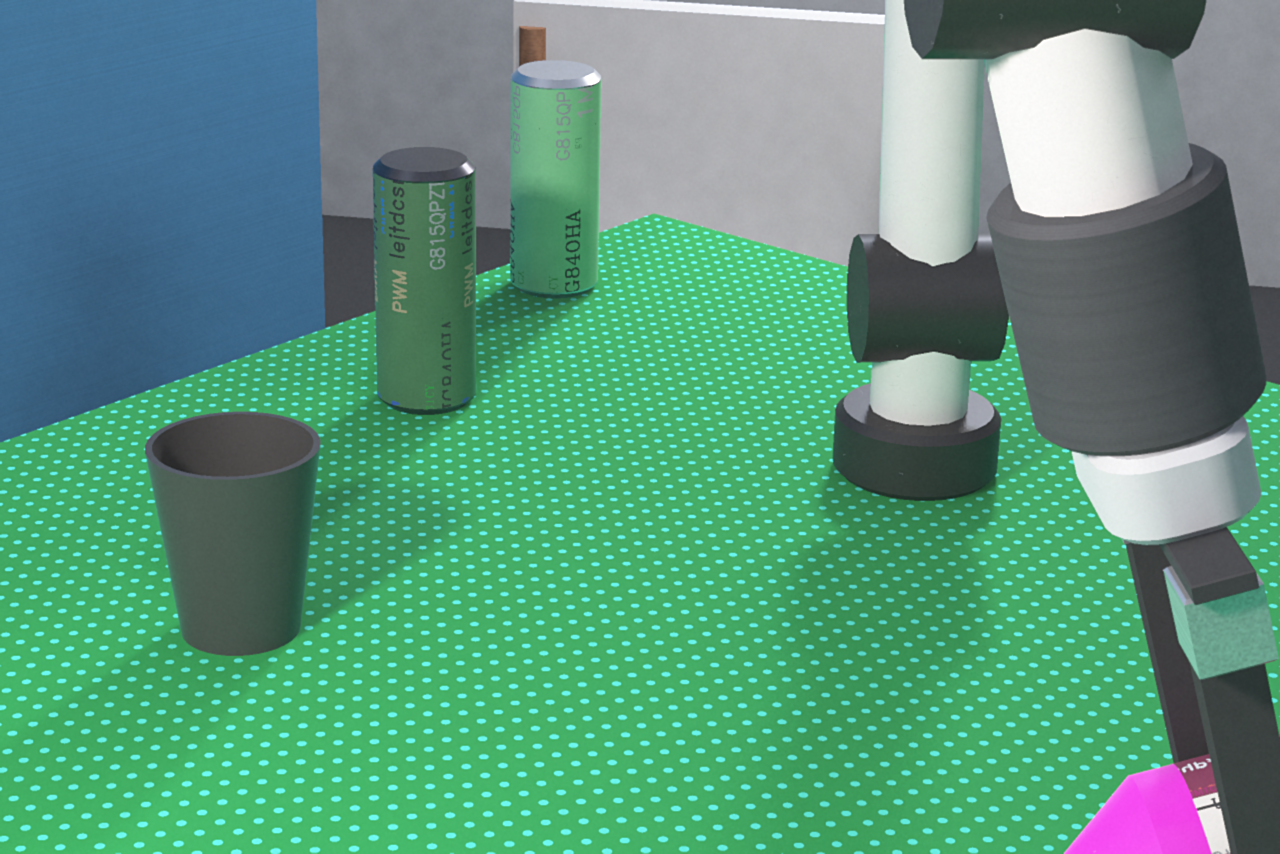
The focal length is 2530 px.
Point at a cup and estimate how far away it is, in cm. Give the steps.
Location: (236, 525)
Edges: (233, 412), (233, 655)
Size in pixels = 655 − 412 = 243 px
Real size ≈ 10.7 cm
Depth = focal length × real size / size in pixels = 2530 × 10.7 / 243 = 111.4 cm
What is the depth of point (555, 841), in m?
0.95
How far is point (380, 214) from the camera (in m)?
1.30
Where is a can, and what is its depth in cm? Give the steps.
Location: (425, 279)
Edges: (424, 147), (424, 414)
Size in pixels = 414 − 147 = 267 px
Real size ≈ 14.0 cm
Depth = focal length × real size / size in pixels = 2530 × 14.0 / 267 = 132.7 cm
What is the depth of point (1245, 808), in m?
0.72
